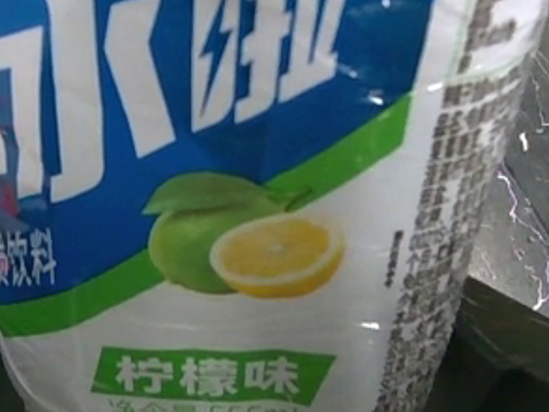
How far away does pixel column 304, row 362 sit from the point where this was shot? A rough figure will do. 8 cm.
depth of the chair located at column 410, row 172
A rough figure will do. Chair not found.
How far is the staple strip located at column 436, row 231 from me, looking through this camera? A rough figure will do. No staple strip visible.
